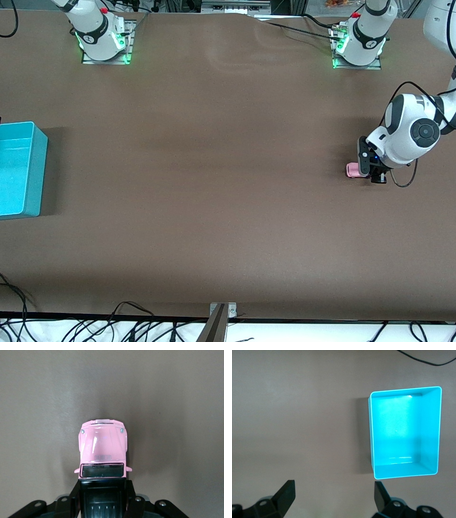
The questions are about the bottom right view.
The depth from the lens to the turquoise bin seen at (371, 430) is 19.1 in.
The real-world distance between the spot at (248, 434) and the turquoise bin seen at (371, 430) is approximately 20.5 in.
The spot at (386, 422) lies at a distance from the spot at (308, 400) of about 13.1 in.
